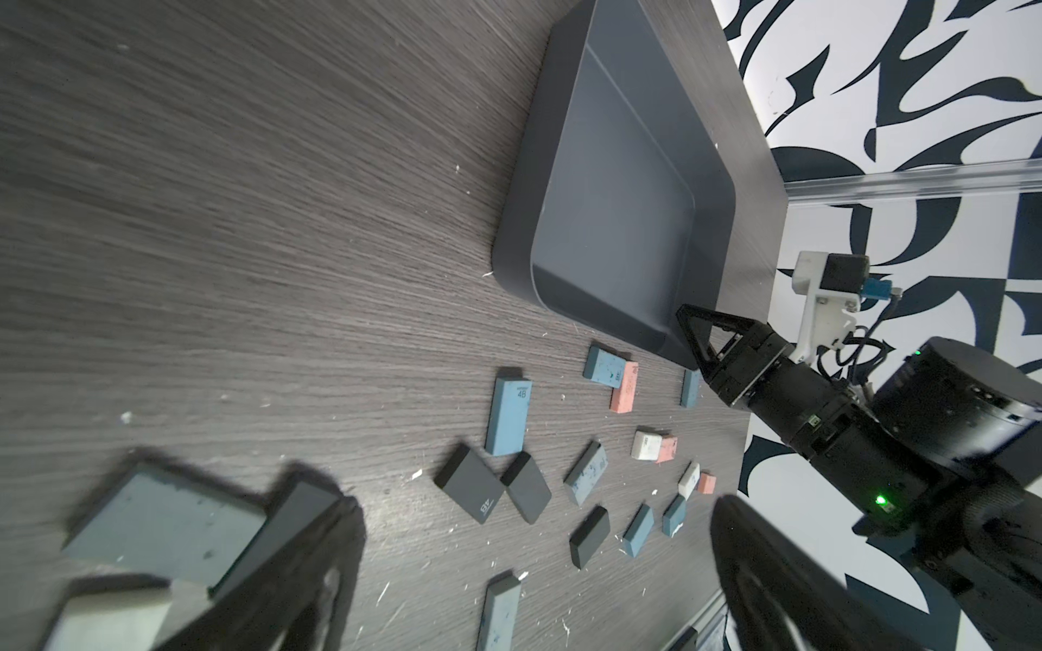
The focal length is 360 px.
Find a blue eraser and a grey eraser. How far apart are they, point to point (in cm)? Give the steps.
Blue eraser: pixel (504, 439), depth ≈ 22.6 cm
Grey eraser: pixel (522, 478), depth ≈ 24.2 cm
Offset in the image plane ≈ 3.1 cm
Depth offset = 24.2 - 22.6 = 1.6 cm
Total distance = √(offset in the image plane² + depth offset²) = √(3.1² + 1.6²) = 3.5 cm
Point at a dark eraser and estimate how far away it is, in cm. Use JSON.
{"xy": [472, 484], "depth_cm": 21.2}
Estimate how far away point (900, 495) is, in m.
0.225
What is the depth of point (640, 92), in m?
0.280
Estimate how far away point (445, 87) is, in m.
0.184
